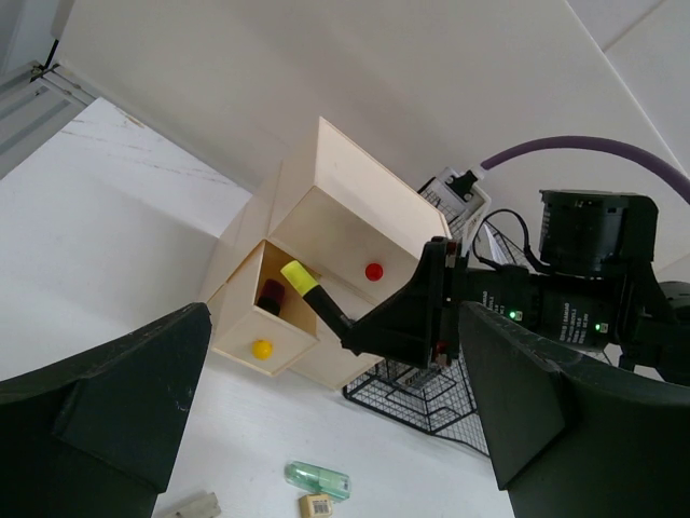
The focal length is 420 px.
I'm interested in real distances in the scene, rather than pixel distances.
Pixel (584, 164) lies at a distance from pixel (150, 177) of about 74.4 centimeters.
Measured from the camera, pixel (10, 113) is 52.5 centimeters away.
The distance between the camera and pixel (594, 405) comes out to 6.9 centimeters.
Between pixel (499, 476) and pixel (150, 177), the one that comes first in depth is pixel (499, 476).
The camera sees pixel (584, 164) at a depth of 77.2 centimeters.
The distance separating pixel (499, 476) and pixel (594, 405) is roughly 5.7 centimeters.
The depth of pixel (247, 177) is 76.1 centimeters.
